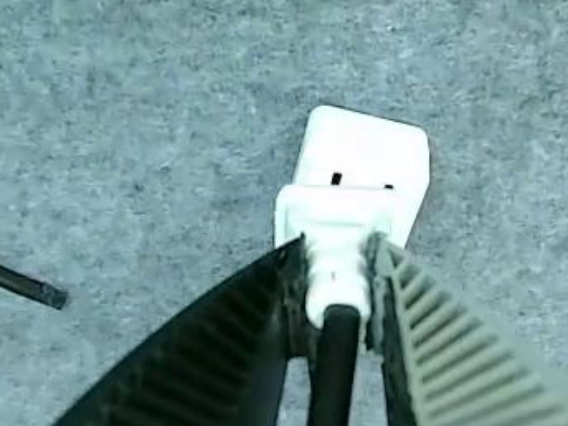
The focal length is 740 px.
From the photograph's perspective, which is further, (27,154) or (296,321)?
(27,154)

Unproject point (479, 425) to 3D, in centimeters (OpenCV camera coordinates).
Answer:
(2.3, 2.5, 8.9)

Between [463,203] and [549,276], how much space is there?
0.034 metres

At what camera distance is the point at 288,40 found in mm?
174

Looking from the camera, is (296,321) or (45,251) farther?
(45,251)

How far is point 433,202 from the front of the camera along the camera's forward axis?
193 millimetres

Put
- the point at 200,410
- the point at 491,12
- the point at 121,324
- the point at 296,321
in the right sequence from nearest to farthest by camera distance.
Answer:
the point at 200,410, the point at 296,321, the point at 491,12, the point at 121,324

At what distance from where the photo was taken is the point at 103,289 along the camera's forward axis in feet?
0.721

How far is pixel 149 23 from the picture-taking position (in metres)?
0.176

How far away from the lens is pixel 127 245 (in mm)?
210

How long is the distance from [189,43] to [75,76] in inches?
1.18

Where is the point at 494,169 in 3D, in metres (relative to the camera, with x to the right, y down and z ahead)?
(0.054, -0.011, 0.186)

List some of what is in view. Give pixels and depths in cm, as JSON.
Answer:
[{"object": "white block", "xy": [360, 151], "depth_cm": 16.9}, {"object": "white plug", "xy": [332, 227], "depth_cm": 14.8}]

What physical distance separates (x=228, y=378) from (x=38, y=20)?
11.4cm

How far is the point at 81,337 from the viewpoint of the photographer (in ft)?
0.755

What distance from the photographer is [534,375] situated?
0.095 m

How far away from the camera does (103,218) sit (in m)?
0.206

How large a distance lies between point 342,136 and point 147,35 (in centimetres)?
5.2
